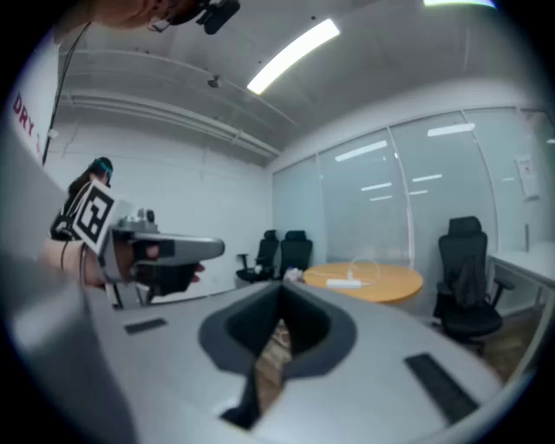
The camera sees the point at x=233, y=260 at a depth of 2.18 metres.
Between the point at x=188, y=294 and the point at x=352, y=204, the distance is 2.71 metres.
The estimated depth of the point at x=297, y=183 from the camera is 2.23 metres.
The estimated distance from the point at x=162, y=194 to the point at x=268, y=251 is 1.96 metres.
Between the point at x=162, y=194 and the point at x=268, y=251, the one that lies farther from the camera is the point at x=268, y=251.
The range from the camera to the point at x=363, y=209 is 1.43 metres.
